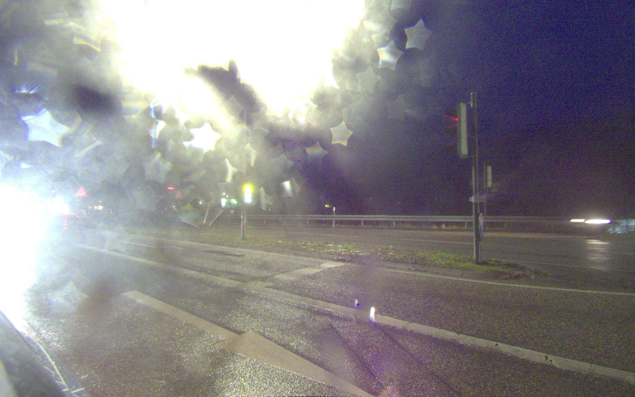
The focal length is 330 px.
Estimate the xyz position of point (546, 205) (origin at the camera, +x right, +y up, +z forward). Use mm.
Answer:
(14786, -496, 20826)

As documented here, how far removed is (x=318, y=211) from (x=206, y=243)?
49.2ft

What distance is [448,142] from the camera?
734 cm

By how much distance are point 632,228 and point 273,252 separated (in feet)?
49.6

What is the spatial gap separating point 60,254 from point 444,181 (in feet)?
69.6

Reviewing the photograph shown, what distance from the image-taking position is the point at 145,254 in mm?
9916

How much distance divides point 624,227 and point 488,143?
1202 cm

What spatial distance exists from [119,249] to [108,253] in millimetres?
670

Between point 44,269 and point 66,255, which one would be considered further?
point 66,255

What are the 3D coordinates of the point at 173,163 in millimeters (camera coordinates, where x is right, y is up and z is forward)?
(-13489, 3201, 31953)

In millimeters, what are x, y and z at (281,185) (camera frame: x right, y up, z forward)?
(-4245, 1573, 45803)

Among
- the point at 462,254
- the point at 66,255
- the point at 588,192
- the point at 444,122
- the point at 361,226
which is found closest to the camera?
the point at 444,122

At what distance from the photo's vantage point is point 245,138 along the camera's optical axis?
12389mm

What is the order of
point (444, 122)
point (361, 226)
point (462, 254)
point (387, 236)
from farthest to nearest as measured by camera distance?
point (361, 226) → point (387, 236) → point (462, 254) → point (444, 122)

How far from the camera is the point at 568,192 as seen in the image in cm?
2348

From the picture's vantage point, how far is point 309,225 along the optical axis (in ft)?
74.1

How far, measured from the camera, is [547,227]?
17.5 metres

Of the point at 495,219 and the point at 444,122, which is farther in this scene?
the point at 495,219

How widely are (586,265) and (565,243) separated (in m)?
4.12

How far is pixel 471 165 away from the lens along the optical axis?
23.5 feet

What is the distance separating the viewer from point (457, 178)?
211ft

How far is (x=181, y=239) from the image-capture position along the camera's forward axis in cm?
1355

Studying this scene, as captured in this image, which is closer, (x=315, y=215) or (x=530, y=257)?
(x=530, y=257)
